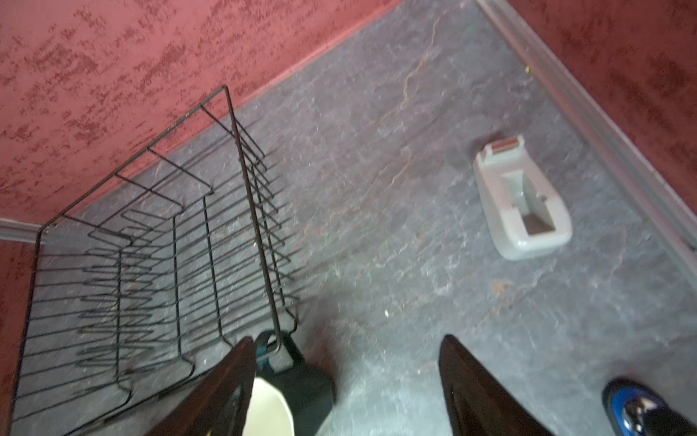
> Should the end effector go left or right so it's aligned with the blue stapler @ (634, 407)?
right
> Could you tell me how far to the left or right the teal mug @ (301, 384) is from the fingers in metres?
left 0.044
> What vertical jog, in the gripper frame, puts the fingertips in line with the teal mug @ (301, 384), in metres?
down 0.164
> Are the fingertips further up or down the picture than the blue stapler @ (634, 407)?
up
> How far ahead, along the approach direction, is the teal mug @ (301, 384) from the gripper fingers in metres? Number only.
0.084
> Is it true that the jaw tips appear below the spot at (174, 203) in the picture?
yes
